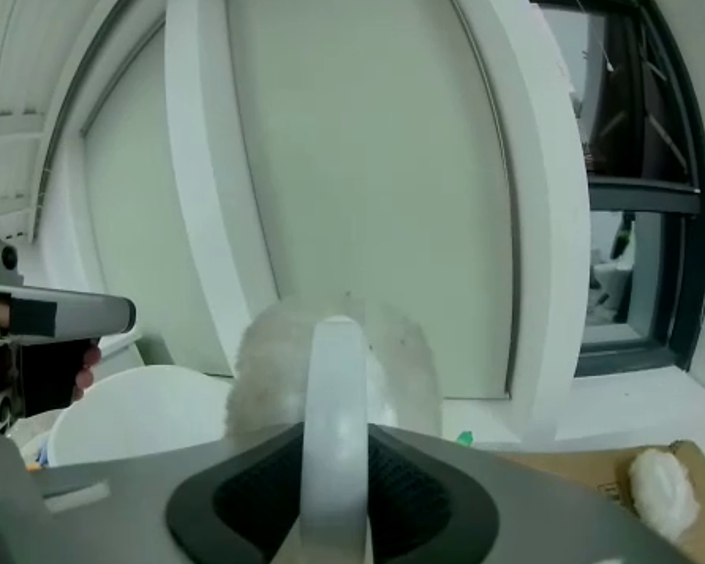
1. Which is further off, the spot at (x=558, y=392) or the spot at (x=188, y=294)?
spot at (x=188, y=294)
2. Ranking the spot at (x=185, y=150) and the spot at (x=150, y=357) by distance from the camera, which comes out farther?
spot at (x=150, y=357)
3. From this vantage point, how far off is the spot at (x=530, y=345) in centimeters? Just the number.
54.3
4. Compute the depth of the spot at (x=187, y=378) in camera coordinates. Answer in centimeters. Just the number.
88.9
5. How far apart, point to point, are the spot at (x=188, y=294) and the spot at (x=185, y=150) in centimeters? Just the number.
70.9
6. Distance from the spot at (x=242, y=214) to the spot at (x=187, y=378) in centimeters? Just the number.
77.3
